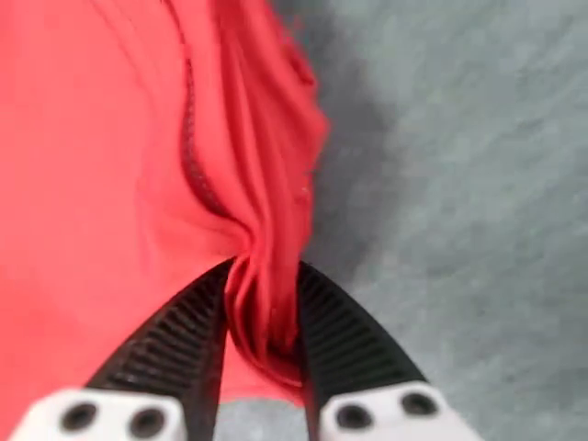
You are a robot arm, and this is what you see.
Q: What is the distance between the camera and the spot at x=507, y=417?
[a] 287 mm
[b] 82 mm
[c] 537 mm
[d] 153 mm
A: d
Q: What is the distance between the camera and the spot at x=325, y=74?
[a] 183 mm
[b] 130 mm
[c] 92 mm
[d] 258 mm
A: b
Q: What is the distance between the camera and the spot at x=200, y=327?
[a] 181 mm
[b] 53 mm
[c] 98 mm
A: c
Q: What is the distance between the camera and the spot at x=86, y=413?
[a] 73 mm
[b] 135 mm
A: a
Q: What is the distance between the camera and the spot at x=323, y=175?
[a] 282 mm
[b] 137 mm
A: b
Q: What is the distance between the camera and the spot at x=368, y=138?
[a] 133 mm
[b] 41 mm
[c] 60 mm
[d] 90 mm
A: a
